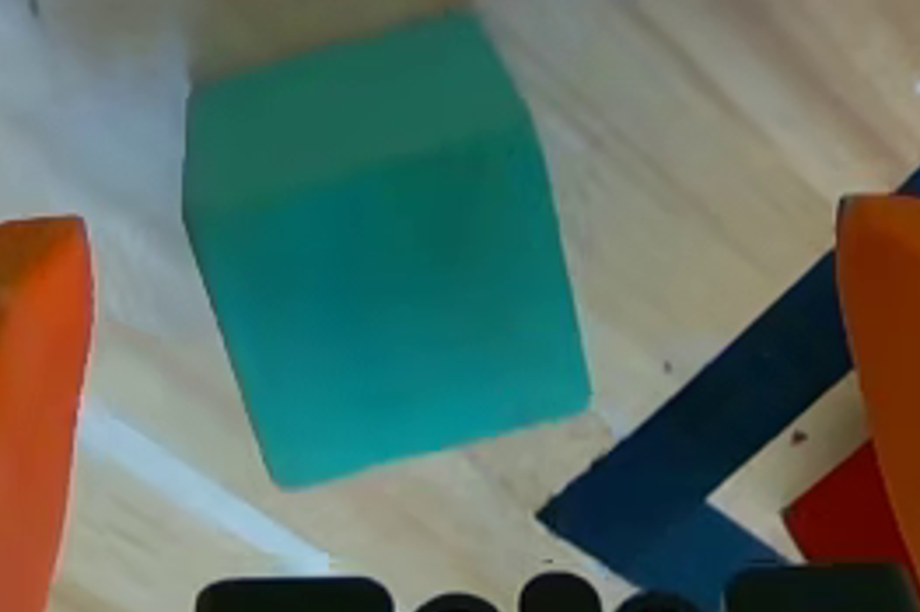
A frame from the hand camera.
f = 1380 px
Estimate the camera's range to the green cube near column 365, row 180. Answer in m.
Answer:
0.152 m.
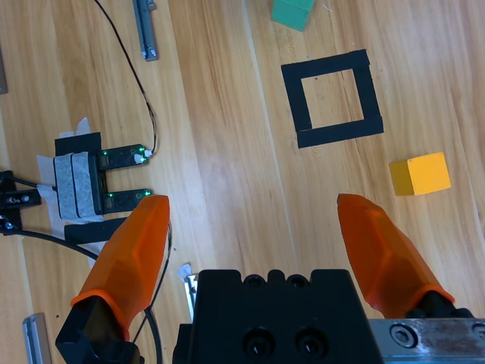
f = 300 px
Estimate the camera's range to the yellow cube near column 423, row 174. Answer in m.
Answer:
0.308 m.
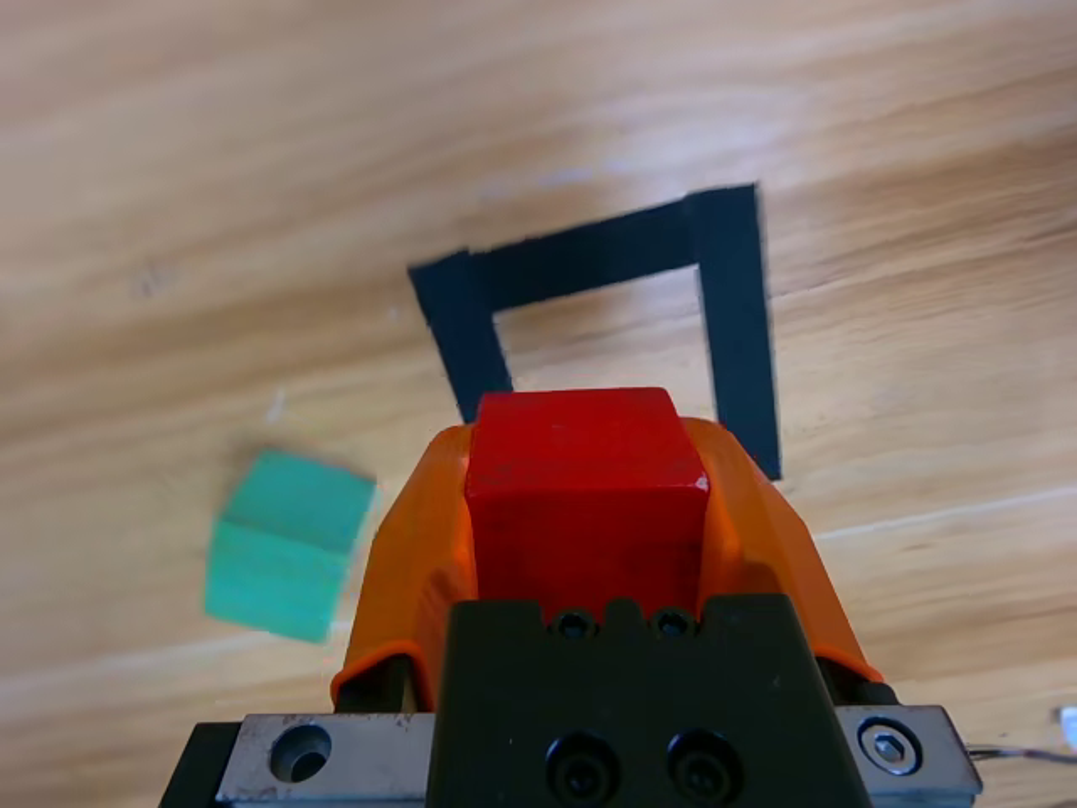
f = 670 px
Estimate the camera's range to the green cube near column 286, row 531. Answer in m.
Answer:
0.198 m.
